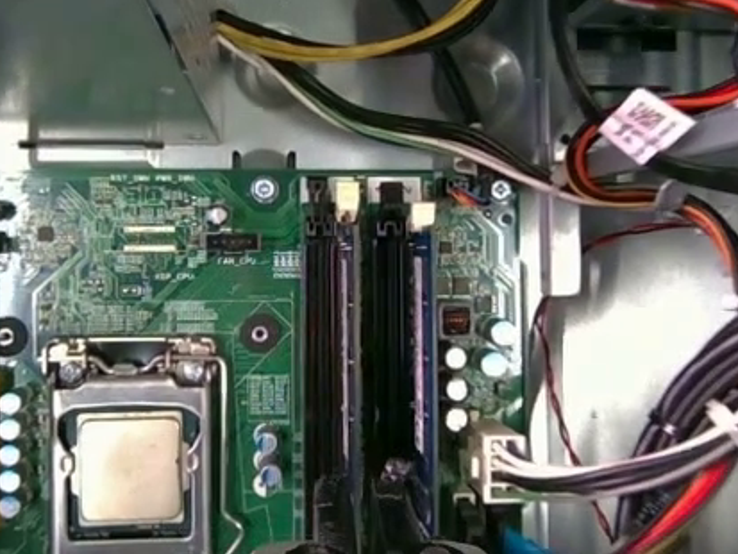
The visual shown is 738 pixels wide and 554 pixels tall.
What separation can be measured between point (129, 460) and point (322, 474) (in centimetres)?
5.6

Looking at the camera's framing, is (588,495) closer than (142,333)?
Yes

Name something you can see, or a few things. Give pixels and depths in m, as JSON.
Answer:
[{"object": "green motherboard", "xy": [161, 242], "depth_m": 0.209}, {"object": "processor socket", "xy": [127, 463], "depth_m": 0.204}]

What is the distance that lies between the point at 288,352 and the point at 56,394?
6.8cm

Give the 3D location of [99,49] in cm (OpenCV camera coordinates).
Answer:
(-4.4, -3.7, 11.1)

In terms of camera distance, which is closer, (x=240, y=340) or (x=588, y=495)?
(x=588, y=495)

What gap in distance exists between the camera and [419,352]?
20.2cm

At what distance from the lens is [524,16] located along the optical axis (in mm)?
232

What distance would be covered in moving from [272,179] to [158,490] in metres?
0.097

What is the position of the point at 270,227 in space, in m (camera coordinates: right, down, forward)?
(-0.030, -0.015, 0.213)

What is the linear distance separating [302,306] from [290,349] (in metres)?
0.014

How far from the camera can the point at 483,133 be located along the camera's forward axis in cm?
21.5

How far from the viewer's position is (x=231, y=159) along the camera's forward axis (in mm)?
219

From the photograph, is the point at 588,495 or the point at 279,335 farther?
the point at 279,335

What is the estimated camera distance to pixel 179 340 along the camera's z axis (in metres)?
0.206

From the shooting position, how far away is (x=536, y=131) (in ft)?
0.762

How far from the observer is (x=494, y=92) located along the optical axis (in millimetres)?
231

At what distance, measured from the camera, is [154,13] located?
96mm
